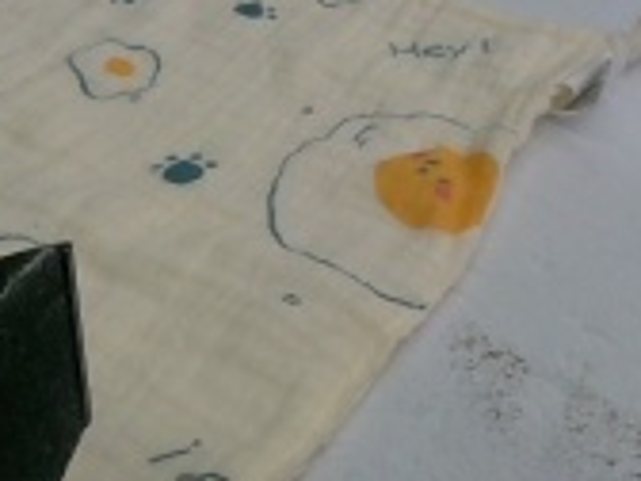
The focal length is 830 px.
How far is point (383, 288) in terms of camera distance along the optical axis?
0.195 meters

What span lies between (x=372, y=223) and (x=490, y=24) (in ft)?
0.363

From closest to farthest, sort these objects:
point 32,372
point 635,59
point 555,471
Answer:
point 32,372
point 555,471
point 635,59

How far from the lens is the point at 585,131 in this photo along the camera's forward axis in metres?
0.243

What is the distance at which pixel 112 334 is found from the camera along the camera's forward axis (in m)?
0.182

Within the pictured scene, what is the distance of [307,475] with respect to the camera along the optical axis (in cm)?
16.0

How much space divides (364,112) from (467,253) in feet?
0.202

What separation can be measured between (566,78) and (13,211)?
166 mm

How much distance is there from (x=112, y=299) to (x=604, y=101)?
15.9 centimetres

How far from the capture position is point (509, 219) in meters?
0.215

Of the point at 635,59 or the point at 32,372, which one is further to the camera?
the point at 635,59

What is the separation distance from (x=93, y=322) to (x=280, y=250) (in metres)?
0.047

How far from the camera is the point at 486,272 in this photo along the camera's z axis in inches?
7.88

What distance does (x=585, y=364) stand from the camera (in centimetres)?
18.1

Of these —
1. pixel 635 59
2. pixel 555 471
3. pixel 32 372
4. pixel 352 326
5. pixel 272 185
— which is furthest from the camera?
pixel 635 59

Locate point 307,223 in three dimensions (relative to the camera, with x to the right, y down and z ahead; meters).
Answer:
(-0.003, -0.004, 0.210)

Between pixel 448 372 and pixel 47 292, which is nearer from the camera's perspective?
pixel 47 292

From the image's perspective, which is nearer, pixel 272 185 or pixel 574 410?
pixel 574 410

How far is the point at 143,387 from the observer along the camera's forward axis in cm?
17.3

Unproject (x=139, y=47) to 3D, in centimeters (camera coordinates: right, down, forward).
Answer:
(-5.8, -6.1, 26.5)

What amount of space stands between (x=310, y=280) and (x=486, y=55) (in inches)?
4.55

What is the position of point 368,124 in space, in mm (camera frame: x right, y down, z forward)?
(14, -33, 240)

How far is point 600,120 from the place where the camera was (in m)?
0.247
